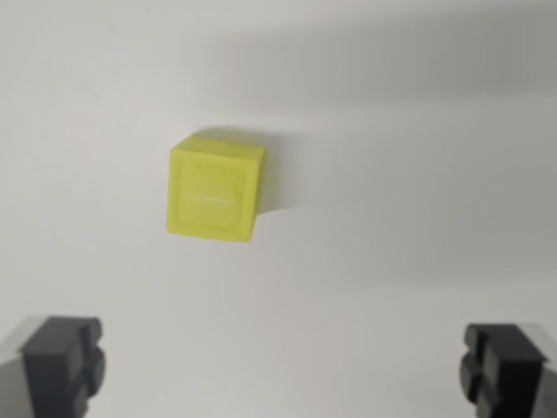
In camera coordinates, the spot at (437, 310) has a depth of 363 millimeters.
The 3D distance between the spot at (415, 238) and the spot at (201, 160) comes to 171 millimeters.
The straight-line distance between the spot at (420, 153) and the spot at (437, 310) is 129 millimeters.
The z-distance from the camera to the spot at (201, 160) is 281 millimeters.
